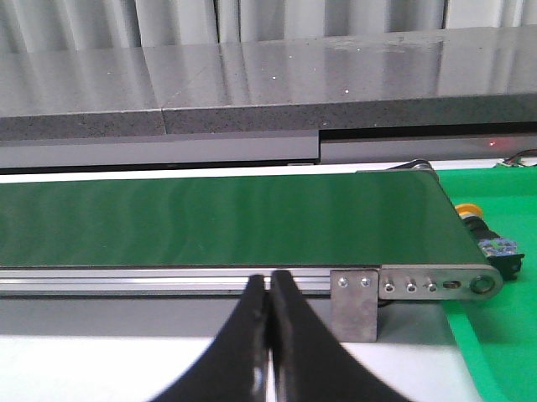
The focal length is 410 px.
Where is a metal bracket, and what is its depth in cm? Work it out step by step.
Position in the image: (353, 286)
Endpoints: (331, 305), (377, 305)
Size in pixels = 377 - 331 = 46 px
Real size ~ 3.2 cm
Distance from the camera = focal length * real size / size in pixels = 410 * 3.2 / 46 = 28.5 cm
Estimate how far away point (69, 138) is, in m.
0.615
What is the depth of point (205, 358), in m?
0.074
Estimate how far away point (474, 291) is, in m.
0.280
